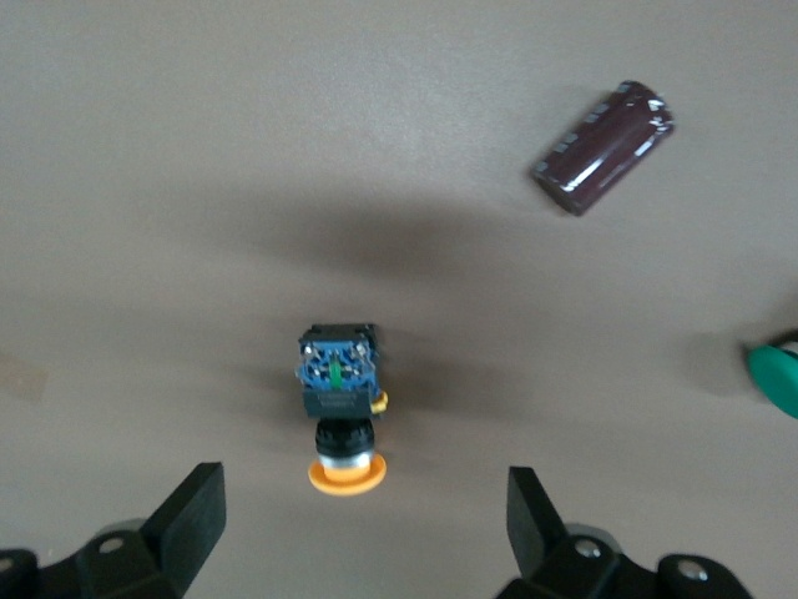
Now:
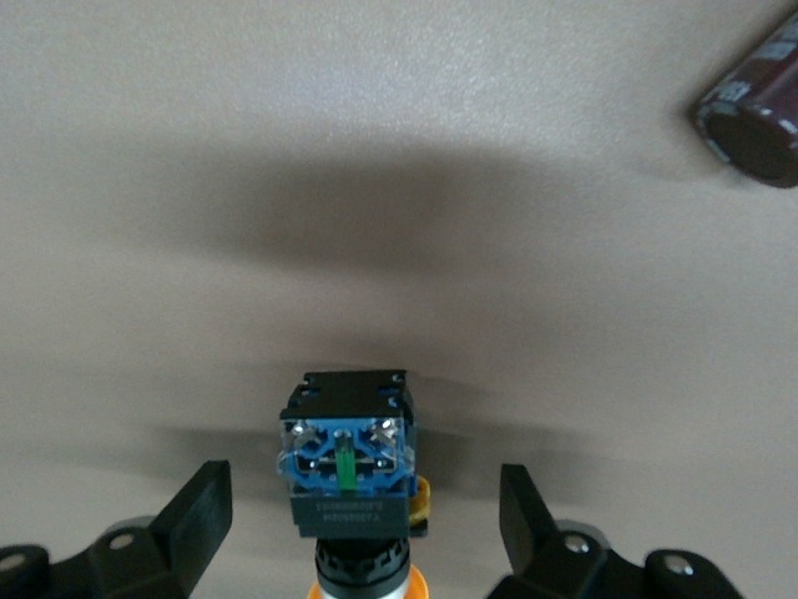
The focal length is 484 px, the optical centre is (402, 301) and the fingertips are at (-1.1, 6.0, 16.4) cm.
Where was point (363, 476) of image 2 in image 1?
[345, 379]
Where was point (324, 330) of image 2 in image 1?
[324, 298]
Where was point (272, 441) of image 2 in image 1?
[290, 368]
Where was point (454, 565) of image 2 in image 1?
[404, 456]
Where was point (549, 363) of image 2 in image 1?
[463, 321]
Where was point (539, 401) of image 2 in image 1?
[459, 345]
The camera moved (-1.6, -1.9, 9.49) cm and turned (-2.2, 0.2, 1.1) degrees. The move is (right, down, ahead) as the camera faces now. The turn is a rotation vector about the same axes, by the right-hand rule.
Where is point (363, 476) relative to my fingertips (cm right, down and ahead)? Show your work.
Same point in image 1: (345, 379)
Lens distortion: small
Without the rotation = (345, 379) rotated by (2.2, -0.2, -1.1) degrees = (345, 361)
Shift in y = 361 - 476 = -115 px
Pixels from centre = 361 - 301 = 60 px
Depth = (focal length × move down - pixels from centre × move ahead) / shift = (484 × (-1.9) - 60 × 9.49) / (-115) = (-919.6 - 569.4) / (-115) = -1489 / (-115) = 12.9 cm
Right of the camera = (x - centre x) × depth / focal length = (363 - 402) × 12.9 / 484 = -1.0 cm
Down from the camera = (y - centre y) × depth / focal length = (476 - 301) × 12.9 / 484 = 4.7 cm
Offset = (right, down, depth) - fingertips = (-1.0, 4.7, 12.9) - (-1.1, 6.0, 16.4) = (0.1, -1.3, -3.5) cm
If I closed now, would that point be between the fingertips? maybe
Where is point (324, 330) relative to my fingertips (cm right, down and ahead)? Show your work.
Same point in image 1: (324, 298)
Lens distortion: small
Without the rotation = (324, 298) rotated by (2.2, -0.2, -1.1) degrees = (322, 281)
Shift in y = 281 - 330 = -49 px
Pixels from centre = 281 - 301 = -20 px
Depth = (focal length × move down - pixels from centre × move ahead) / shift = (484 × (-1.9) - (-20) × 9.49) / (-49) = (-919.6 - (-189.8)) / (-49) = -729.8 / (-49) = 14.9 cm
Right of the camera = (x - centre x) × depth / focal length = (324 - 402) × 14.9 / 484 = -2.4 cm
Down from the camera = (y - centre y) × depth / focal length = (330 - 301) × 14.9 / 484 = 0.9 cm
Offset = (right, down, depth) - fingertips = (-2.4, 0.9, 14.9) - (-1.1, 6.0, 16.4) = (-1.3, -5.1, -1.5) cm
If I closed now, would that point be between the fingertips? no
